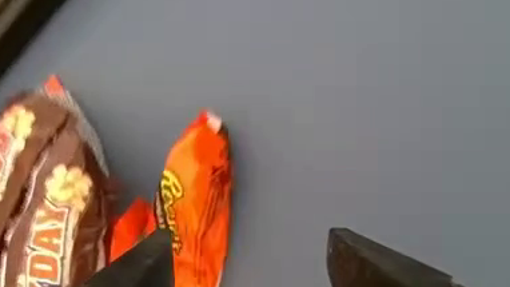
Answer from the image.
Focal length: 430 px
Scanning the photo from right to left, which object comes up first: the orange-red candy wrapper located at (194, 195) or the brown wrapper located at (30, 122)? -> the orange-red candy wrapper
Putting the brown wrapper located at (30, 122) and the orange-red candy wrapper located at (194, 195) in a lunchbox without changing their sideways order in the image, on which side does the orange-red candy wrapper located at (194, 195) end up: right or left? -> right
